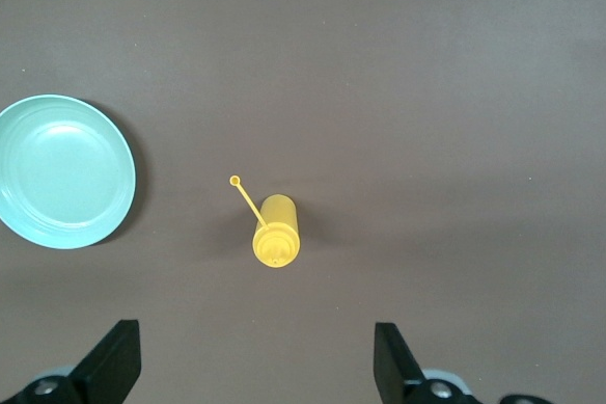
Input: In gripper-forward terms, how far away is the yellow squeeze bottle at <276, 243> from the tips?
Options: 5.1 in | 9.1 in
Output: 9.1 in
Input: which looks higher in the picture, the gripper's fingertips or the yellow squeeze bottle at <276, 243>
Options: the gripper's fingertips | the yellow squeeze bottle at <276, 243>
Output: the yellow squeeze bottle at <276, 243>
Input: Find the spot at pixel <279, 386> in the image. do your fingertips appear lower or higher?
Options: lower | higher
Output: higher
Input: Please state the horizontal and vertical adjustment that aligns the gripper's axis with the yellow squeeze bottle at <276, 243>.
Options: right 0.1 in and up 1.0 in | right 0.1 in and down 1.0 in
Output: right 0.1 in and down 1.0 in
